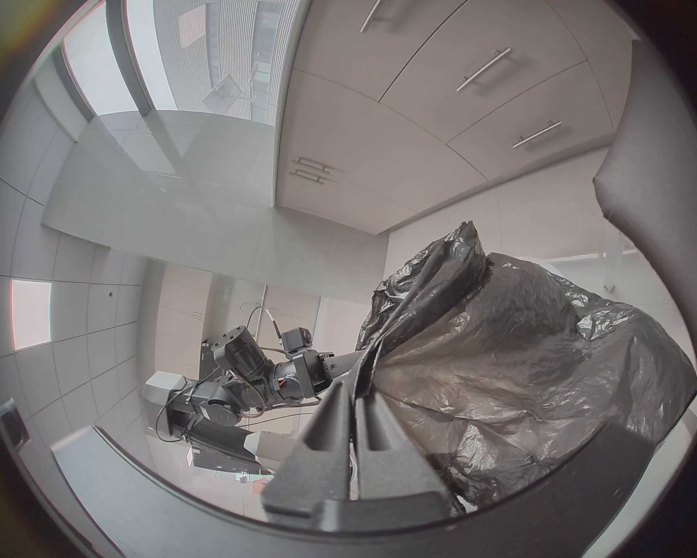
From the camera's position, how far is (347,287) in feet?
3.753

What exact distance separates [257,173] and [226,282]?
6.670ft

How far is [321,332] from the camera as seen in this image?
89.90 inches

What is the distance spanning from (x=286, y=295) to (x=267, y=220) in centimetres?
162.9

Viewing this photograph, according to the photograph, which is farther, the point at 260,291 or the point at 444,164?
the point at 260,291

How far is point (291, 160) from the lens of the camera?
2.031 ft

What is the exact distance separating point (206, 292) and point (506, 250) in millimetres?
2917

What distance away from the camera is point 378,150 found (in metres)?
0.523

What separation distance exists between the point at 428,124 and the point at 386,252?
917mm

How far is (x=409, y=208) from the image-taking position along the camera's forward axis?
829mm

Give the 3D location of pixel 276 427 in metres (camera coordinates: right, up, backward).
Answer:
(-1.113, -2.307, -2.361)

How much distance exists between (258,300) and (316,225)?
1.973 meters

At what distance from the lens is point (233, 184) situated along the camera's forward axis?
90.5 cm

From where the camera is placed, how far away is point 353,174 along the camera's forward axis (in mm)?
668

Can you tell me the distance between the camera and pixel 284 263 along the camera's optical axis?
39.56 inches

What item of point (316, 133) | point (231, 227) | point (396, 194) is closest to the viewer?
point (316, 133)

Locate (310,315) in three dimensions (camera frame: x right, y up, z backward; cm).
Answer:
(-52.5, -50.5, -256.4)

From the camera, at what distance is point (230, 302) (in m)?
2.446

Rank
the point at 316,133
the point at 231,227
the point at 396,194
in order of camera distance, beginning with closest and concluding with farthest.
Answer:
the point at 316,133 → the point at 396,194 → the point at 231,227

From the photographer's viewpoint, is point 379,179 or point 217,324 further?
point 217,324

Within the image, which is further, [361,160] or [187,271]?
[187,271]

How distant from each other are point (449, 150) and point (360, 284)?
86.7cm

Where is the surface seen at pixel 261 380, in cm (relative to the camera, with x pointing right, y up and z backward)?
(-12.8, -14.9, -24.2)
